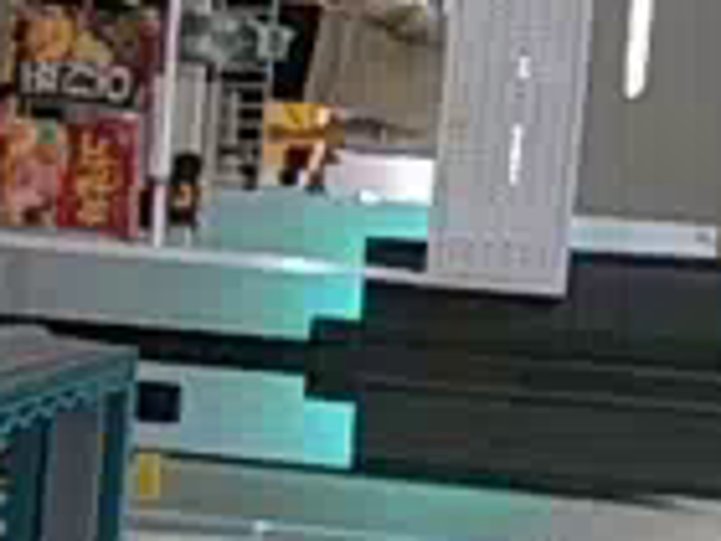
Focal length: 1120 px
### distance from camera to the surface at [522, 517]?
~2251 millimetres.

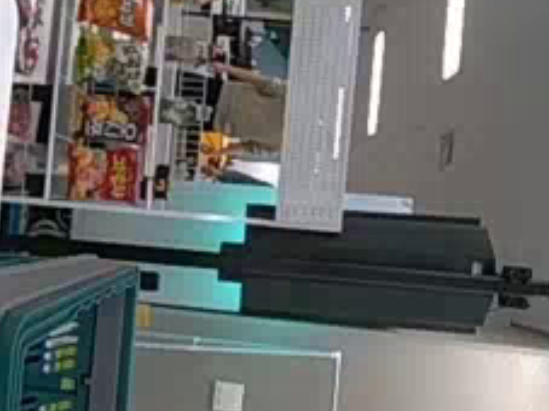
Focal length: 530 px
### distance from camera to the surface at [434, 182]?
~4335 millimetres.

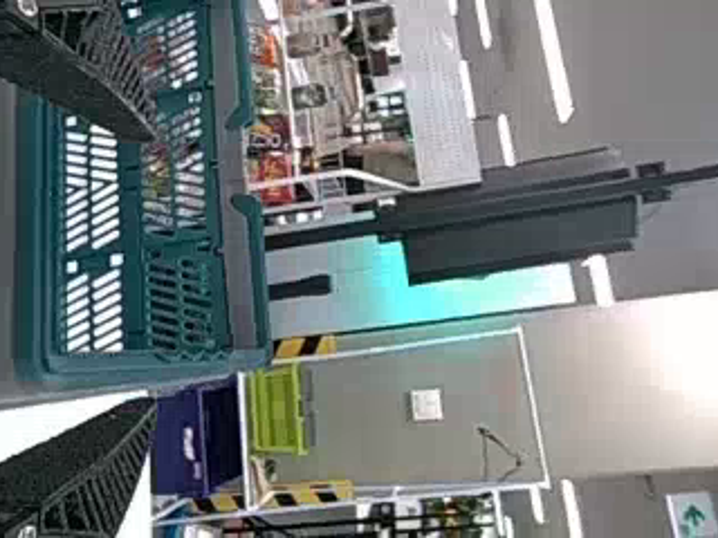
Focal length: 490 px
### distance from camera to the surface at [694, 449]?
~1910 millimetres.

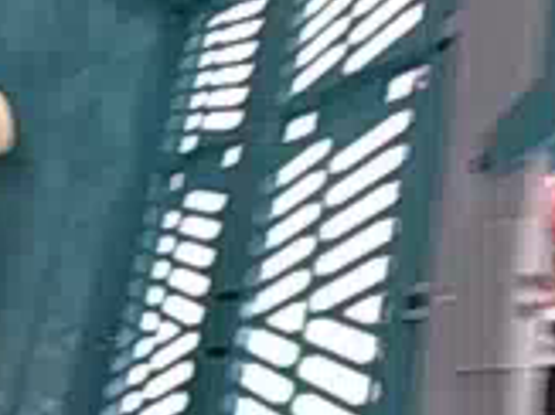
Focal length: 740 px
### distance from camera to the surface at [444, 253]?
~233 millimetres.

